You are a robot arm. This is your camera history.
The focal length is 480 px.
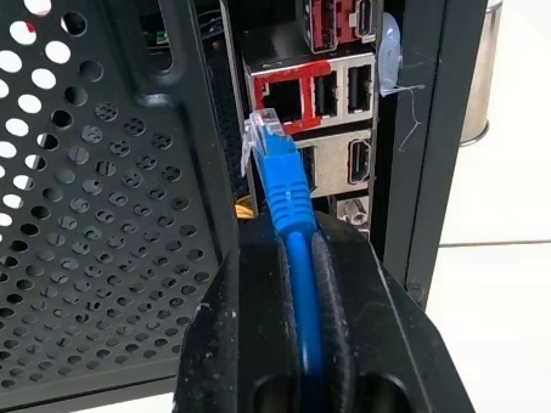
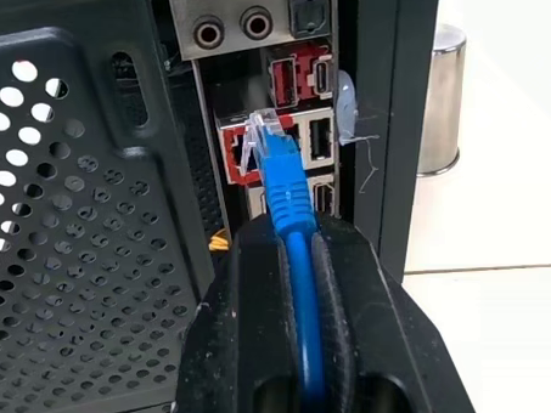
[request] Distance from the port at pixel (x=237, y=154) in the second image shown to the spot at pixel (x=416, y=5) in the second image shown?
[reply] Approximately 5.7 cm.
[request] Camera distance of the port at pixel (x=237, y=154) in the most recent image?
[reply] It's 12.8 cm away.
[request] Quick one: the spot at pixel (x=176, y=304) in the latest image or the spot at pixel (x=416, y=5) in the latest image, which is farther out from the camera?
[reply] That would be the spot at pixel (x=176, y=304) in the latest image.
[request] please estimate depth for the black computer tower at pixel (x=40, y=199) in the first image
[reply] Depth: 12.0 cm.
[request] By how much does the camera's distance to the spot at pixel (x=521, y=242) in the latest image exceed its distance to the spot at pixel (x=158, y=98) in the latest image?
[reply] About 14.1 cm further away.
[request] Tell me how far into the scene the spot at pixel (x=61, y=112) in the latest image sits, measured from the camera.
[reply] Roughly 10.7 cm.
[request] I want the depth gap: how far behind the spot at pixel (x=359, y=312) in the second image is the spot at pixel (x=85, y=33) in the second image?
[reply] 3.5 cm.
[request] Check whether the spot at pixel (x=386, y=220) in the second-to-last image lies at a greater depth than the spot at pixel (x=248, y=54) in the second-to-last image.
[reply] yes
